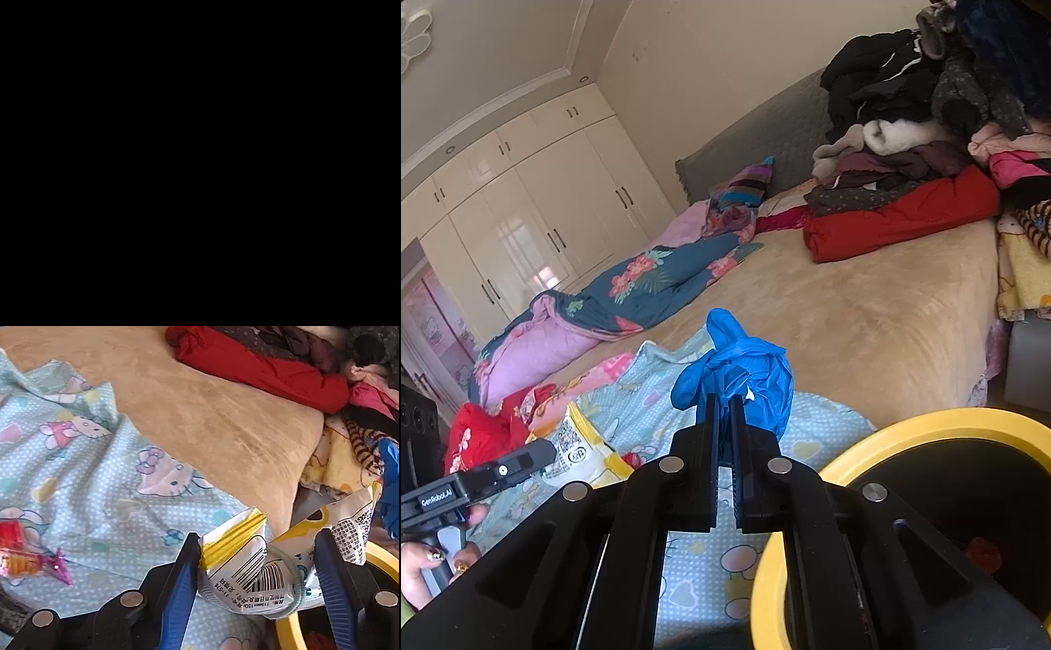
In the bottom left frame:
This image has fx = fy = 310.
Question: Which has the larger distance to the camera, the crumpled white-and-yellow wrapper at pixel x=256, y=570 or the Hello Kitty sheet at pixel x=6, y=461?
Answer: Hello Kitty sheet

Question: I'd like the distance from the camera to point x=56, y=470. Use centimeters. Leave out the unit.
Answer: 34

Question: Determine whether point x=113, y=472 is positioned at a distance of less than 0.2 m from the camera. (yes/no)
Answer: No.

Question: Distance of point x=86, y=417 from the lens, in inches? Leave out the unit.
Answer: 17

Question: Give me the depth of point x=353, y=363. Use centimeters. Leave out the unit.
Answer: 75

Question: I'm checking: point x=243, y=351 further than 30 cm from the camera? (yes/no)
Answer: Yes.

